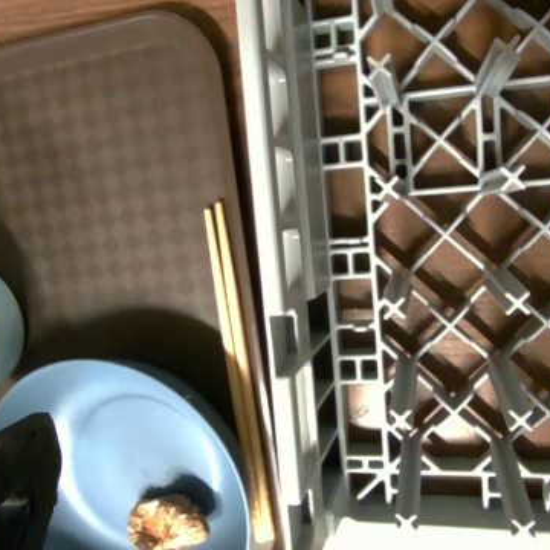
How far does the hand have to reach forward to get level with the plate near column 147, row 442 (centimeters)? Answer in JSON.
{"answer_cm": 20.9}
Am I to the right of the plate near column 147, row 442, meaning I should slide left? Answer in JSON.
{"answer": true}
